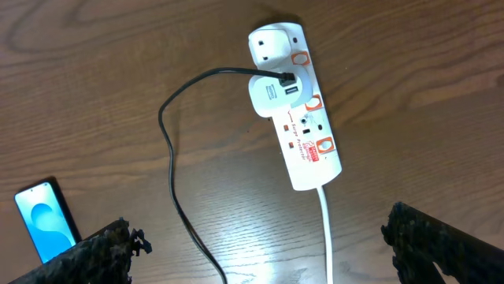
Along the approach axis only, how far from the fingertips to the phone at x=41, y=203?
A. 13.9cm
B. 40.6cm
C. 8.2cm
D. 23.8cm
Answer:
D.
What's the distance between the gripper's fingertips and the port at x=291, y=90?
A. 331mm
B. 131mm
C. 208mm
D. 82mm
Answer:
C.
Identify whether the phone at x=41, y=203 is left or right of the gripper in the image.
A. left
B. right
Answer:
A.
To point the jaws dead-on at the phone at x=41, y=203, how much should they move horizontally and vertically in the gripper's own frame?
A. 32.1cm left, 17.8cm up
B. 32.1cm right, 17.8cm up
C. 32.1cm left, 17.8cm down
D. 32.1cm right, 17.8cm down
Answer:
C.
